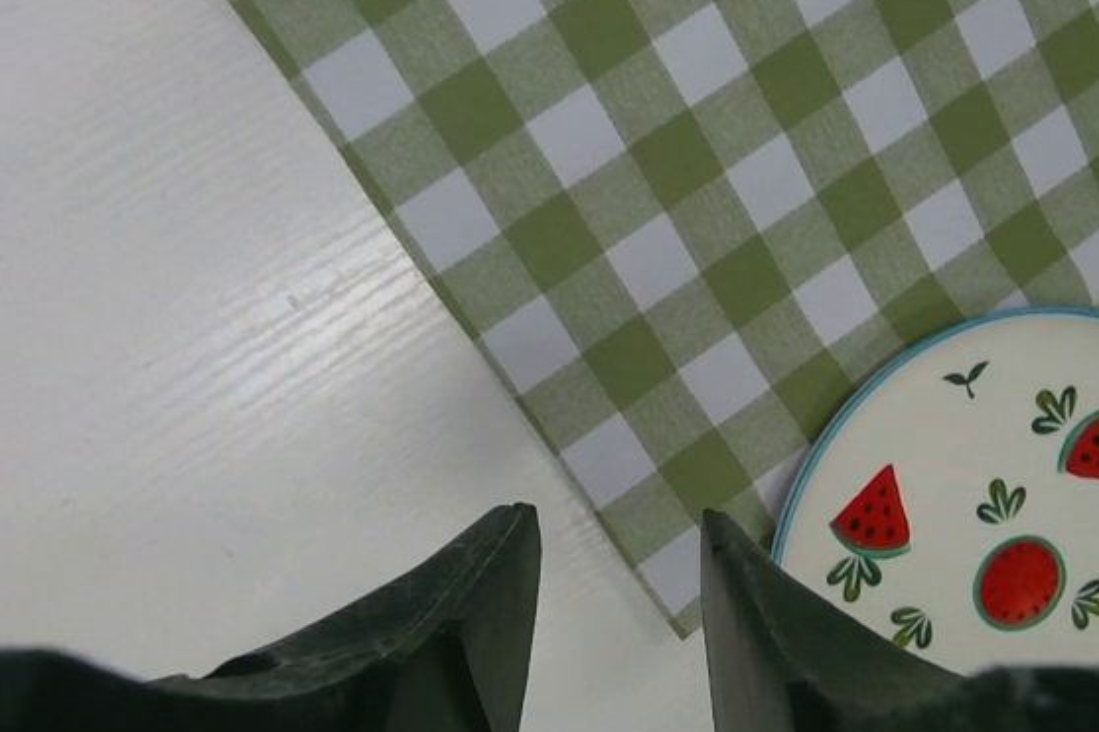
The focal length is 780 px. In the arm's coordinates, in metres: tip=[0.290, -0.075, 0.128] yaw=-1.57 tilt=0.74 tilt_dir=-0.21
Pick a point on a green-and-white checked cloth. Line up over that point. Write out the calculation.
Green-and-white checked cloth: pixel (695, 182)
Spot straight below the gripper: (565, 424)
Gap right in the image ≈ 0.045 m
Gap up in the image ≈ 0.082 m
Image right, in the arm's axes = (cos(yaw), sin(yaw)) = (cos(-1.57), sin(-1.57)) = (0.001, -1.000)
Image up, in the arm's axes = (-sin(yaw), cos(yaw)) = (1.000, 0.001)
Move = gap right · image right + gap up · image up = 0.045 · (0.001, -1.000) + 0.082 · (1.000, 0.001) = (0.082, -0.045) m
Goal = tip + move = (0.290, -0.075) + (0.082, -0.045) = (0.372, -0.120) m
Distance to move = √(0.082² + (-0.045)²) = 0.094 m
Lined up already (within 0.02 m)? 0.094 ≥ 0.02, so no
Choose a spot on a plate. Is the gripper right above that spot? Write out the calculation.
Plate: pixel (1028, 496)
Spot straight below the gripper: (565, 424)
Gap right in the image ≈ 0.181 m
Gap up in the image ≈ -0.032 m
Image right, in the arm's axes = (cos(yaw), sin(yaw)) = (cos(-1.57), sin(-1.57)) = (0.001, -1.000)
Image up, in the arm's axes = (-sin(yaw), cos(yaw)) = (1.000, 0.001)
Move = gap right · image right + gap up · image up = 0.181 · (0.001, -1.000) + (-0.032) · (1.000, 0.001) = (-0.032, -0.181) m
Goal = tip + move = (0.290, -0.075) + (-0.032, -0.181) = (0.258, -0.256) m
Distance to move = √((-0.032)² + (-0.181)²) = 0.184 m
Lined up (within 0.02 m)? 0.184 ≥ 0.02, so no
